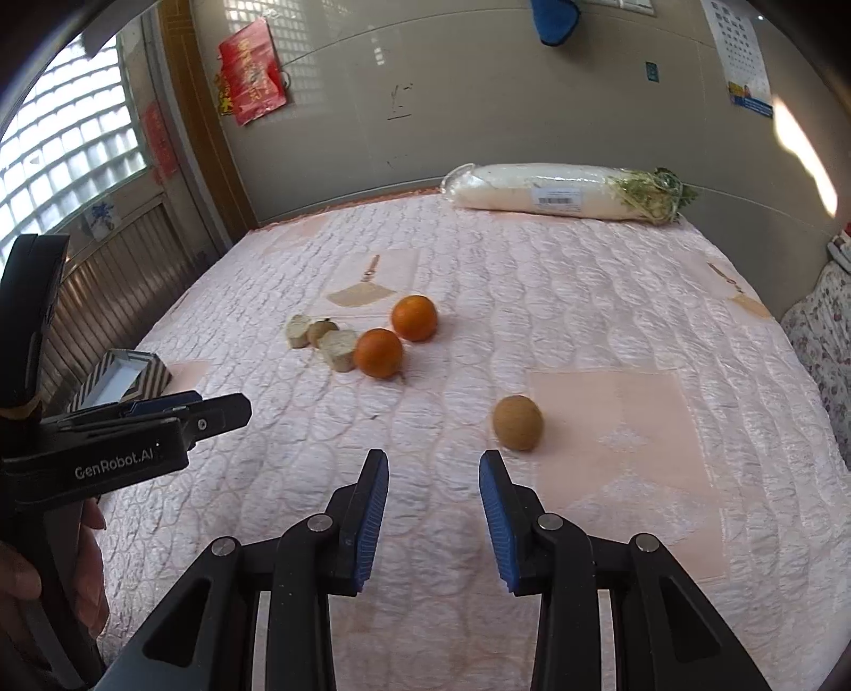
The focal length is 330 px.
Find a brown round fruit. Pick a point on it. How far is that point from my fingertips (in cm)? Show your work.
Where the fingertips would meet: pixel (429, 466), depth ≈ 12.9 cm
Brown round fruit: pixel (518, 421), depth ≈ 15.3 cm
Forward = object depth − fingertip depth = 15.3 − 12.9 = 2.4 cm
Right of the fingertips ≈ 4.3 cm
Down from the fingertips ≈ -1.5 cm
Total distance = √(forward² + right² + down²) = √(2.4² + 4.3² + (-1.5)²) = 5.1 cm
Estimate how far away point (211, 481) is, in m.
0.183
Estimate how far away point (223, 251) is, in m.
0.706
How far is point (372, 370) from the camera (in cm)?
20.8
